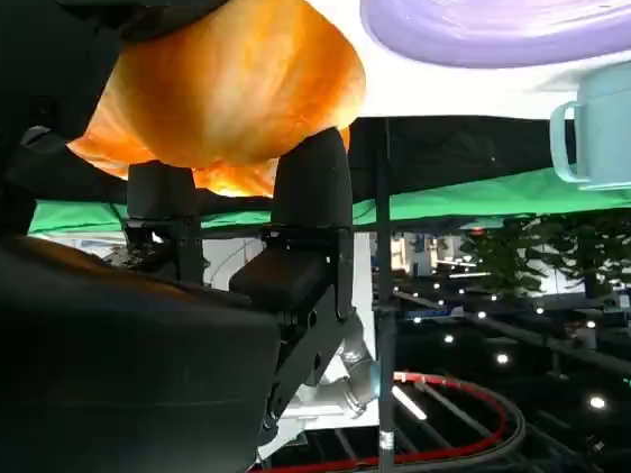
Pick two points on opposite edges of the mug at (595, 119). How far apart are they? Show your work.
Actual span ≈ 9.5 cm
Edge pixels: (595, 71), (595, 189)
Span in the image = 189 - 71 = 118 px
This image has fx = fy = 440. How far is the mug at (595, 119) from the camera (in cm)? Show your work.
Depth = focal length · actual span / span in the image = 440 · 9.5 / 118 = 35.4 cm
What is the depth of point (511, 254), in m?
4.009
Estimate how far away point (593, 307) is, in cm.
498.0
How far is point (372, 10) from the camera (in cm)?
19.3
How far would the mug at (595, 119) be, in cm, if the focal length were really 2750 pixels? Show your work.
Depth = focal length · actual span / span in the image = 2750 · 9.5 / 118 = 221.4 cm
